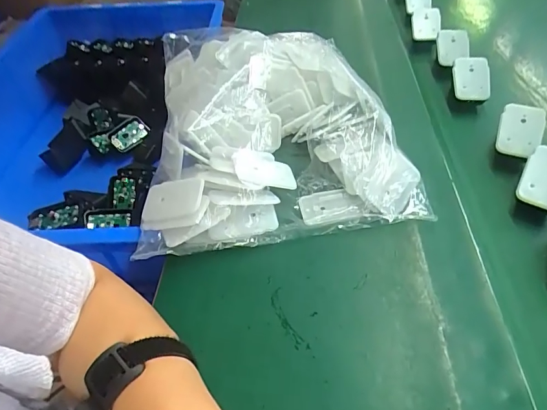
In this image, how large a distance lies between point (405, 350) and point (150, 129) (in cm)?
54.2

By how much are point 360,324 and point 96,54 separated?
0.698 meters

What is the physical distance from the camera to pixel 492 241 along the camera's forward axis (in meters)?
0.372

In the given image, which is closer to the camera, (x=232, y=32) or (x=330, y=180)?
(x=330, y=180)

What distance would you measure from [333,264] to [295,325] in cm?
6.8

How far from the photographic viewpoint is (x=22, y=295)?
0.796 ft

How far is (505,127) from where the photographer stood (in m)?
0.415

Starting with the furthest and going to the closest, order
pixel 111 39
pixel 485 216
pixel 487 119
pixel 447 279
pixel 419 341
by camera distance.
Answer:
pixel 111 39, pixel 487 119, pixel 485 216, pixel 447 279, pixel 419 341

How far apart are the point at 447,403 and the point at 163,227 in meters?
0.276

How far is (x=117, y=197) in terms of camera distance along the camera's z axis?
58.1cm

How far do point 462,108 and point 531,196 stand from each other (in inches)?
6.71

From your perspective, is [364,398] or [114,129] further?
[114,129]

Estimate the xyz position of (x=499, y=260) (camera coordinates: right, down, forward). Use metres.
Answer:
(0.210, 0.052, 0.361)

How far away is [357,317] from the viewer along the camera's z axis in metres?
0.325

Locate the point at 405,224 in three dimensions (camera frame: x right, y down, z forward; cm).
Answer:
(12.8, 1.8, 37.7)

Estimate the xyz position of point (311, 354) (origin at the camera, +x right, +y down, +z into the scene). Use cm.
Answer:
(3.0, 11.9, 31.0)

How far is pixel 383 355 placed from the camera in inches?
11.80

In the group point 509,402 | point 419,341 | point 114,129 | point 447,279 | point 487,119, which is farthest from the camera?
point 114,129

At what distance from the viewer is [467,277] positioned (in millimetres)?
331

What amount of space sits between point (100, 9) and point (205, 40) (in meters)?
0.388

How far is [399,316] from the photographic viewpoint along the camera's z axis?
1.052ft

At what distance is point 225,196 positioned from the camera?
379 millimetres

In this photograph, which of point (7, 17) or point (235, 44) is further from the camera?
point (7, 17)
